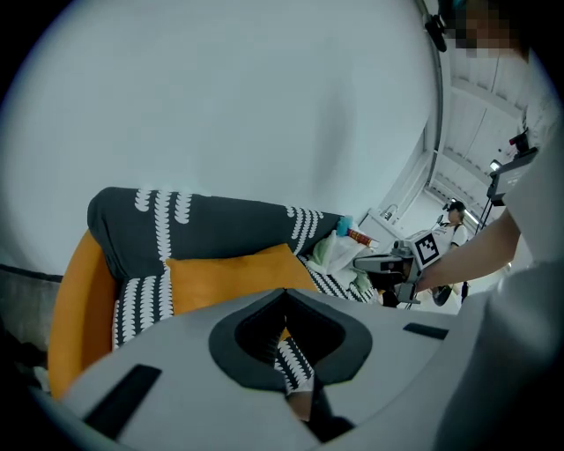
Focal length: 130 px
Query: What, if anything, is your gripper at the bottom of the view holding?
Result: It doesn't appear to be holding anything.
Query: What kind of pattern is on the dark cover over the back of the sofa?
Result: White zigzag-edged stripes
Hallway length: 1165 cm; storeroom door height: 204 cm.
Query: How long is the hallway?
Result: 1165 cm
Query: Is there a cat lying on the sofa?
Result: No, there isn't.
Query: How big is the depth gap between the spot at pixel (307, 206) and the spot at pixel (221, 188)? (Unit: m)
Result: 0.317
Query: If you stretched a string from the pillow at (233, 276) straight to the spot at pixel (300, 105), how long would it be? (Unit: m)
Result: 0.660
